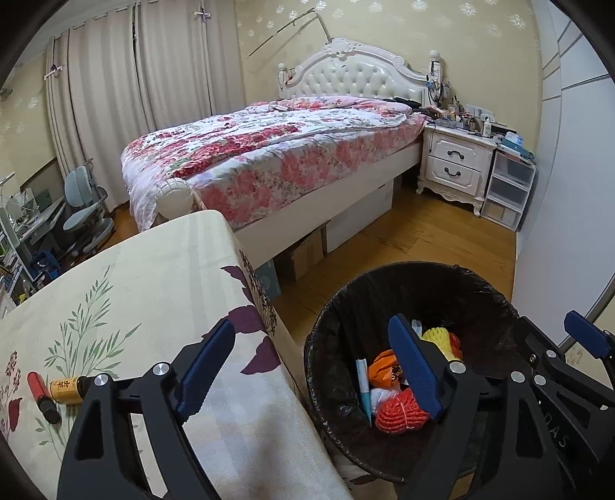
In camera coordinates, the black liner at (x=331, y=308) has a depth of 260 millimeters.
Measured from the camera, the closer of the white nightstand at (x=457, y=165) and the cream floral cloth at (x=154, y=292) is the cream floral cloth.
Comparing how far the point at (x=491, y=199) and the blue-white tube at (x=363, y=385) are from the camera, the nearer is the blue-white tube at (x=363, y=385).
